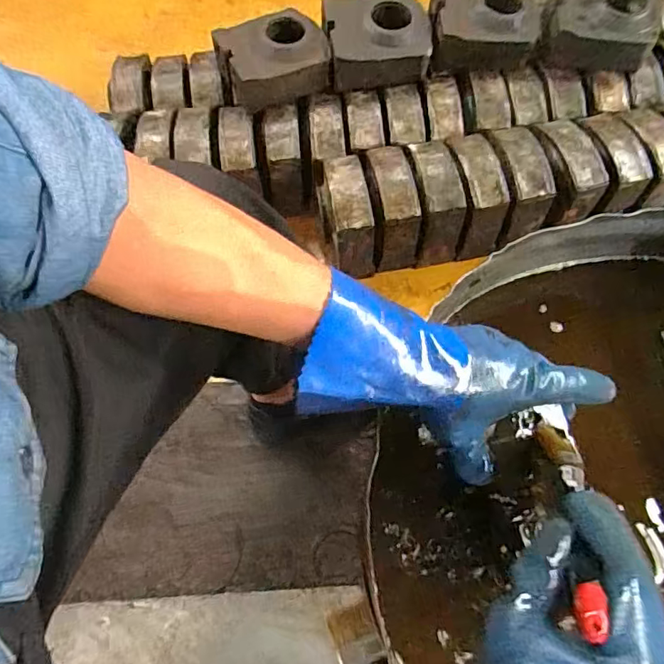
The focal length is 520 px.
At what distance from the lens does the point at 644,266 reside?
605 millimetres

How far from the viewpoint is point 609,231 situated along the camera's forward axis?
556 millimetres

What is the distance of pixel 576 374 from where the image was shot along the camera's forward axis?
1.327ft

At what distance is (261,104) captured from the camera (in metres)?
0.983

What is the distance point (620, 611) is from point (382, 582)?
0.880ft

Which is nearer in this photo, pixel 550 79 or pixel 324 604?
pixel 324 604

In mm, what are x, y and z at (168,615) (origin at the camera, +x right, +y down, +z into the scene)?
(-232, 401, 744)

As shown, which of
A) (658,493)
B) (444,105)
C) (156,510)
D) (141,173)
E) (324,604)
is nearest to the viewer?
(141,173)

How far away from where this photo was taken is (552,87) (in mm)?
968

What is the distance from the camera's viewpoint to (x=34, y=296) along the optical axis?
303 mm

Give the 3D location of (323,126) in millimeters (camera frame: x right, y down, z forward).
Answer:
(-16, -373, 952)

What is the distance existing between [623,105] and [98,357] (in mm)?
1016

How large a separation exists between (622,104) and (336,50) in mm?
536

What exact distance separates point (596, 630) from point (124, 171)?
1.082ft

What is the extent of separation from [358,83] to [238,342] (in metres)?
0.741

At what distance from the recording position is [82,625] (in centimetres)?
74.6

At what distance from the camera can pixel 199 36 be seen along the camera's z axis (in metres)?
1.514

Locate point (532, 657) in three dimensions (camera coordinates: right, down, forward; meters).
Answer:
(0.096, 0.155, 0.250)

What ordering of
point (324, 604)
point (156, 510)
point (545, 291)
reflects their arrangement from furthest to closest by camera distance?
1. point (156, 510)
2. point (324, 604)
3. point (545, 291)

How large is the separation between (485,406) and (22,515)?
0.977 ft

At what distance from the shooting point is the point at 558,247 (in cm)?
57.4

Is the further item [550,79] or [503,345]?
[550,79]
